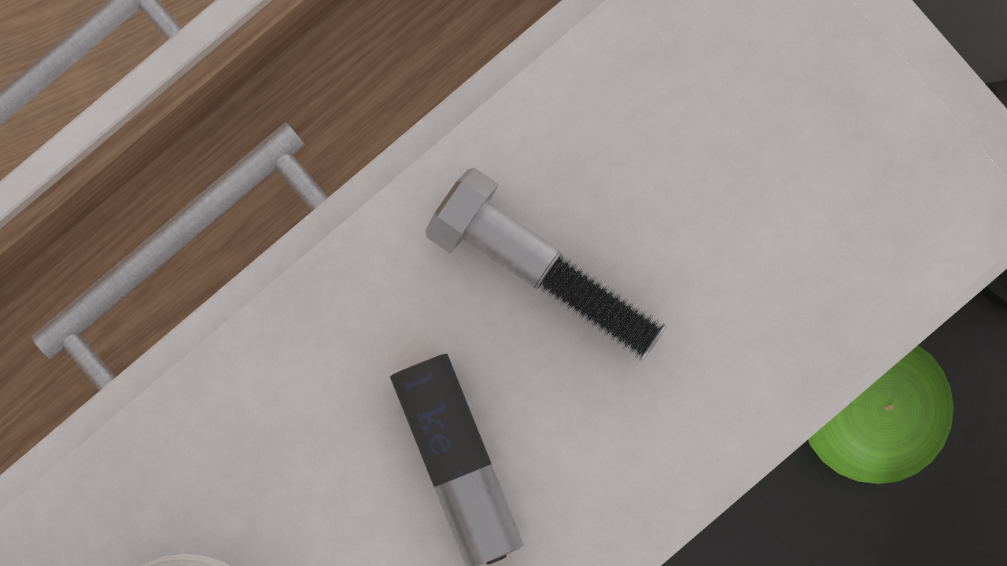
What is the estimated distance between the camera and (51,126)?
2.161 m

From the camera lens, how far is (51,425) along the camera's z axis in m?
1.029

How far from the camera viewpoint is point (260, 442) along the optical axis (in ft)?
2.788

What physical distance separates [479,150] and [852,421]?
45.2 centimetres

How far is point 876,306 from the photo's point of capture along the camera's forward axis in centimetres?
85.2

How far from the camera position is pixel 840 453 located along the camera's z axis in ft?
4.138

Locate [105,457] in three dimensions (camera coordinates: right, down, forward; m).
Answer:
(-0.136, 0.060, 0.850)

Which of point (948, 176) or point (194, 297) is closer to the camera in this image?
point (948, 176)

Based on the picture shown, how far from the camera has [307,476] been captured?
0.849m

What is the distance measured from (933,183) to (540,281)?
14.1cm

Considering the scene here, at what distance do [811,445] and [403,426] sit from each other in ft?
1.560

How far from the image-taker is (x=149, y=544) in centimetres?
84.8

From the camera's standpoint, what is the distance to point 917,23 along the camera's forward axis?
0.858 m

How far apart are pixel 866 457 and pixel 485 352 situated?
45.1 cm

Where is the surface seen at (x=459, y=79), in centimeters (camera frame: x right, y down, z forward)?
(-1.8, -8.5, 103.8)

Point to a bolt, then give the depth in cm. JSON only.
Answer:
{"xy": [533, 260], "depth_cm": 83.3}

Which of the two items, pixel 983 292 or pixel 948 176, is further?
pixel 983 292

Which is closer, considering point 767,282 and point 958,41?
point 767,282
